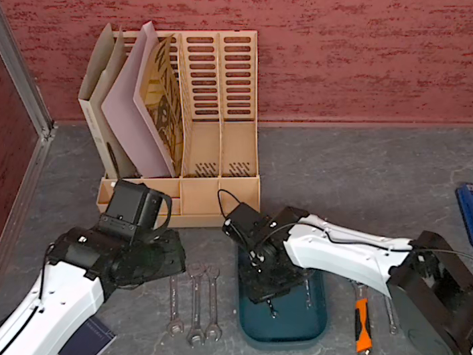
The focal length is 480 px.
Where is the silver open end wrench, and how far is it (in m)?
(214, 329), 0.897 m
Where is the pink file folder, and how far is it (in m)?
(134, 130), 0.950 m
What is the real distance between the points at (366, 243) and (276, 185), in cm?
53.2
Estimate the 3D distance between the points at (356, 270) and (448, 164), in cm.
66.9
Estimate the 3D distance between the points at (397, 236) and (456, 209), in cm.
16.2
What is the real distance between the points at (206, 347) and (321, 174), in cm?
47.6
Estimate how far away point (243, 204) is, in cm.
79.7
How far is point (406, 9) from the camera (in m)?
1.013
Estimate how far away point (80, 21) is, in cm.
103.8
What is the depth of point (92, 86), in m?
0.869
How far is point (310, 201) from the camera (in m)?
1.088
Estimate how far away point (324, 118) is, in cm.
126.4
